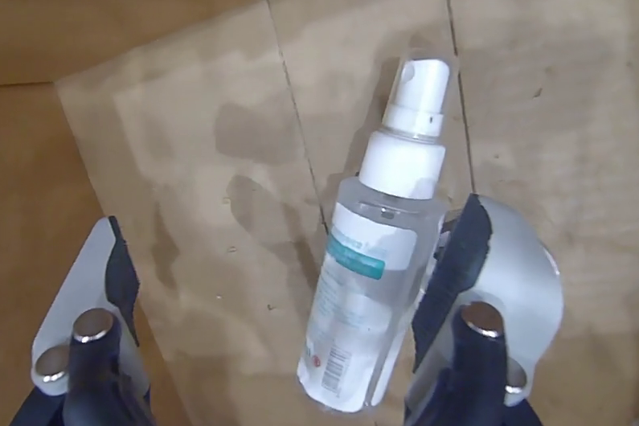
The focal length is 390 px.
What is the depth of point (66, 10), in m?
0.110
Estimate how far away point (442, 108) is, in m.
0.119
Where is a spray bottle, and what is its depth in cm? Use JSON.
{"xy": [387, 216], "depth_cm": 11.6}
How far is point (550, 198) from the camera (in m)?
0.138
